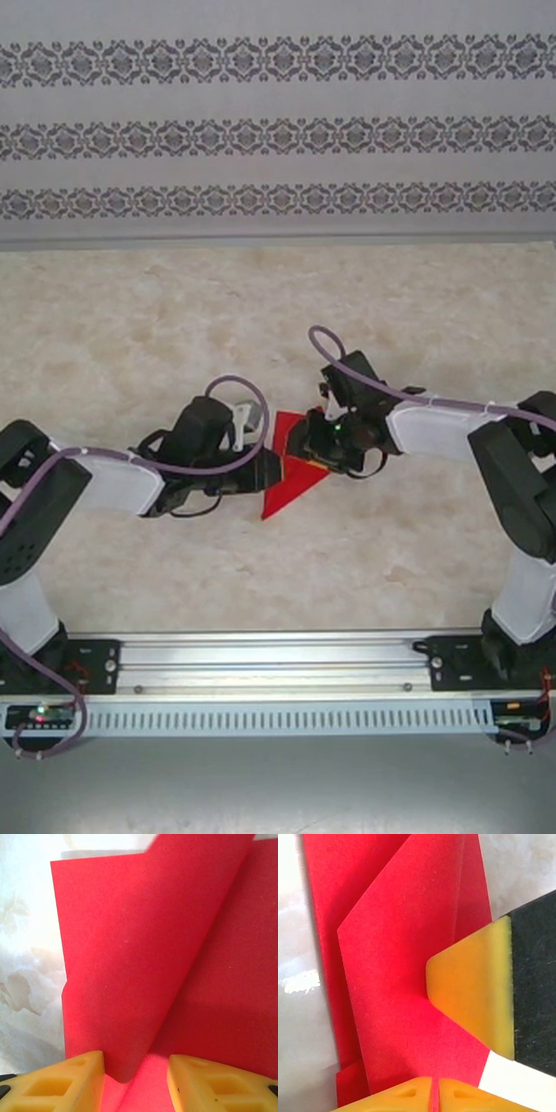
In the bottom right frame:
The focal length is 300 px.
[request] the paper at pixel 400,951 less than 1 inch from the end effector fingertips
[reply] no
